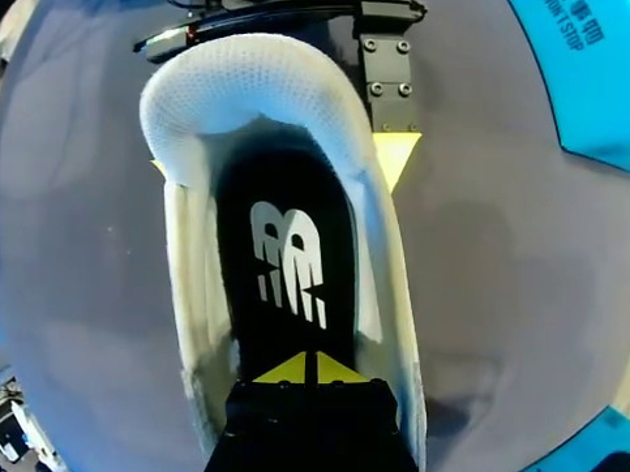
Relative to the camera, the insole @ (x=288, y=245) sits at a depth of 11 centimetres.
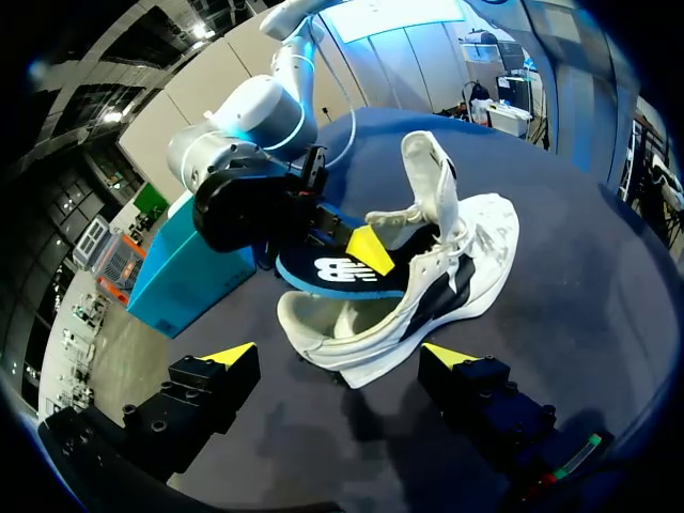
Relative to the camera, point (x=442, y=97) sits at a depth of 197 centimetres.
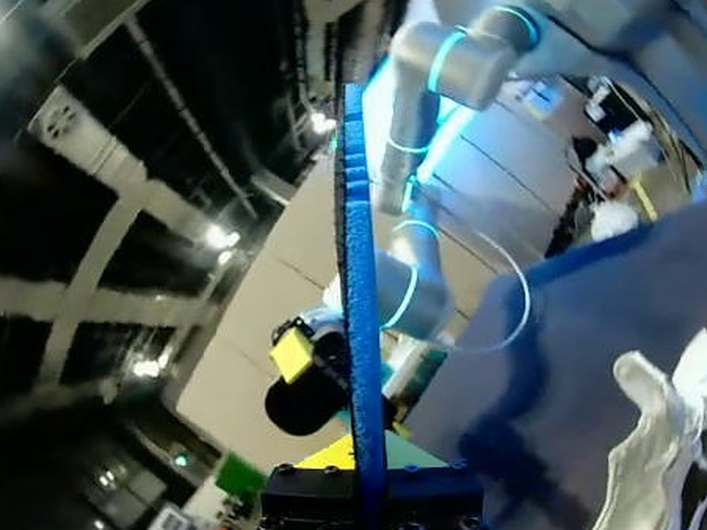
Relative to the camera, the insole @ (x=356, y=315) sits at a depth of 8 centimetres.
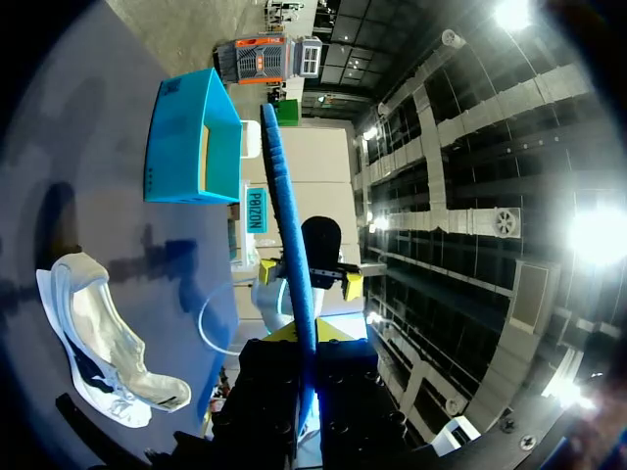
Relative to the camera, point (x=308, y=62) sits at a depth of 210 centimetres.
